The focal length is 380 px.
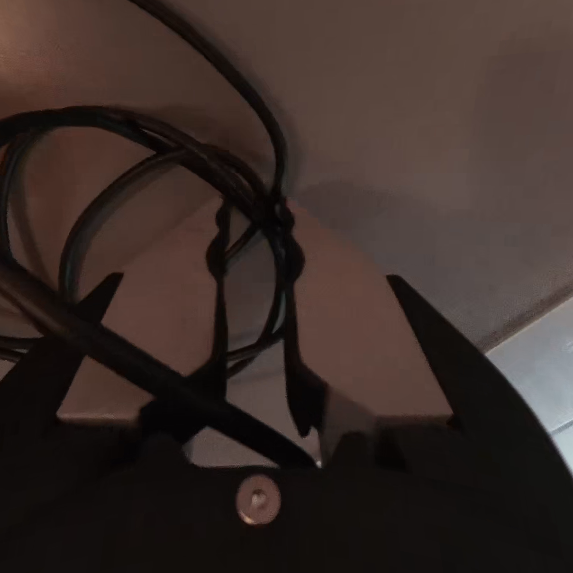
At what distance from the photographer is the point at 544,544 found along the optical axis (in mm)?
57

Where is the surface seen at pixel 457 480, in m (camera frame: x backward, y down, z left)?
(-0.062, 0.027, -0.024)

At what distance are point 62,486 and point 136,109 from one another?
0.395ft

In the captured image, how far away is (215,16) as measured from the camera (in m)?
0.117

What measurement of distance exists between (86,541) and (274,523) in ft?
0.075

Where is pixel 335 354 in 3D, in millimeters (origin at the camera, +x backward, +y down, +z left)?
(-78, 12, -9)

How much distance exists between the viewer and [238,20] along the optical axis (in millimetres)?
118

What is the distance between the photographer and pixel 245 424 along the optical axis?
0.267 feet

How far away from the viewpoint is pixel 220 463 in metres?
0.244

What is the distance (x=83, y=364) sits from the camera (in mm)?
72

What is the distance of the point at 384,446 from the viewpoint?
0.223ft

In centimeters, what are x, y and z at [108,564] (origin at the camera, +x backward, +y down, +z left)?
(-4.7, 3.1, 2.1)

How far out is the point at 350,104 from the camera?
0.140 metres

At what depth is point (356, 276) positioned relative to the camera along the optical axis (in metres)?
0.097

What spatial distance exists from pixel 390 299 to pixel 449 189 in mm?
99
